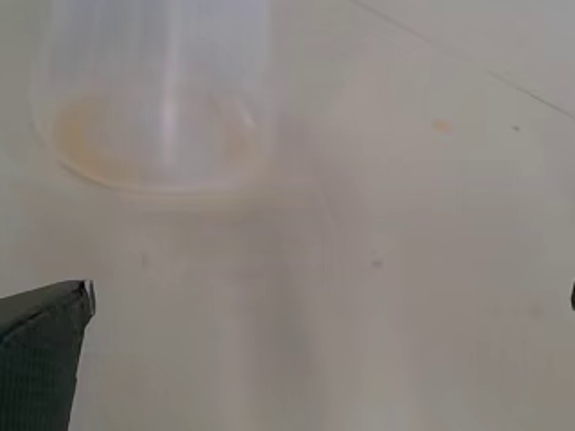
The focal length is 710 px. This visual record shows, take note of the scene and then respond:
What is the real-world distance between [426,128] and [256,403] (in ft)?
0.502

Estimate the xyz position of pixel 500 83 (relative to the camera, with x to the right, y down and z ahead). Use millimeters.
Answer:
(102, -63, 340)

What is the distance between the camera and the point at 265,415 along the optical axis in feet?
0.644

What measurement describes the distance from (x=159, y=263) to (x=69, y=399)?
0.138 metres

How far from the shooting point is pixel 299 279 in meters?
0.232

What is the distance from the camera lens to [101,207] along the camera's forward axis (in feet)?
0.776

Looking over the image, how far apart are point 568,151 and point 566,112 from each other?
3.1 cm

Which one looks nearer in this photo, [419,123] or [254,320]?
[254,320]

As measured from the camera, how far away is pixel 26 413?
75mm

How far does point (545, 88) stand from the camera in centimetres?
34.5

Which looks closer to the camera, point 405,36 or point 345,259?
point 345,259

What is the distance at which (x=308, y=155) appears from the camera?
271mm

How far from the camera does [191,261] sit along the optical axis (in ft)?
0.752

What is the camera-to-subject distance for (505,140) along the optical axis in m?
0.308

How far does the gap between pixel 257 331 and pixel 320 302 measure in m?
0.024

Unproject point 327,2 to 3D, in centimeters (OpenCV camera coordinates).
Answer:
(2.0, -10.4, 35.6)

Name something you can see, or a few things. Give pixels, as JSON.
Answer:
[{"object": "bottle", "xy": [162, 47]}]
